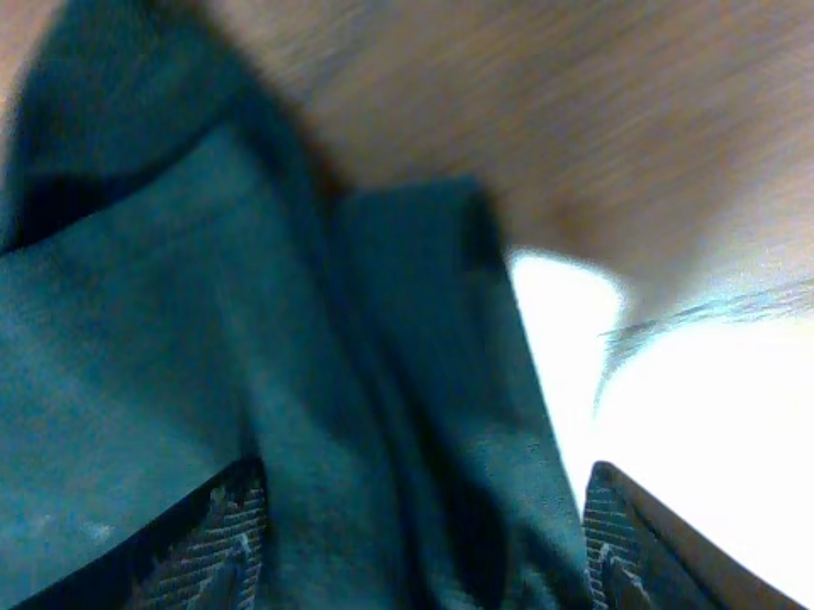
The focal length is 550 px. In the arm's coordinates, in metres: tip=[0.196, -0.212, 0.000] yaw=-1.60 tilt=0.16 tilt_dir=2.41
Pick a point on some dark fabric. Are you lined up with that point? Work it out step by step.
Dark fabric: at (228, 339)
Spot straight below the gripper: (427, 485)
Gap right in the image ≈ -0.035 m
Gap up in the image ≈ 0.026 m
Image right, in the arm's axes = (cos(yaw), sin(yaw)) = (cos(-1.60), sin(-1.60)) = (-0.029, -1.000)
Image up, in the arm's axes = (-sin(yaw), cos(yaw)) = (1.000, -0.029)
Move = gap right * image right + gap up * image up = -0.035 * (-0.029, -1.000) + 0.026 * (1.000, -0.029) = (0.027, 0.034) m
New position = tip + move = (0.196, -0.212) + (0.027, 0.034) = (0.223, -0.178) m
Length of the move = sqrt(0.027^2 + 0.034^2) = 0.043 m
Lined up (within 0.02 m)? 0.043 >= 0.02, so no
